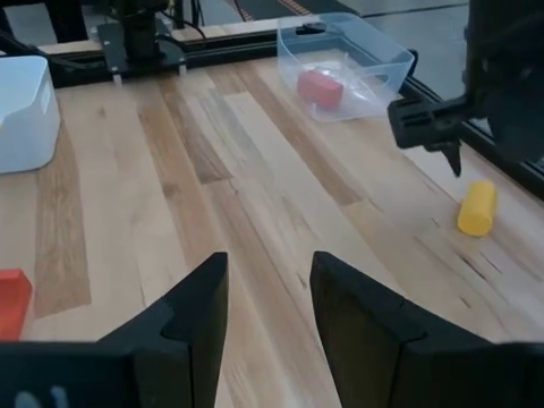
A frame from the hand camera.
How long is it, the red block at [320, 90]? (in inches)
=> Around 2.7 inches.
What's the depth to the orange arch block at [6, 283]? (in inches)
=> Around 11.6 inches.
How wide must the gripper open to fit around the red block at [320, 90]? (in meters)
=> Around 0.040 meters.
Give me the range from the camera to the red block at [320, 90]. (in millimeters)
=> Around 493 millimeters.
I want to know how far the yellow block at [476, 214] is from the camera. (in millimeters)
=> Around 363 millimeters.
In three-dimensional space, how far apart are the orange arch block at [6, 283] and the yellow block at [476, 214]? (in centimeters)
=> Around 43.6 centimeters.
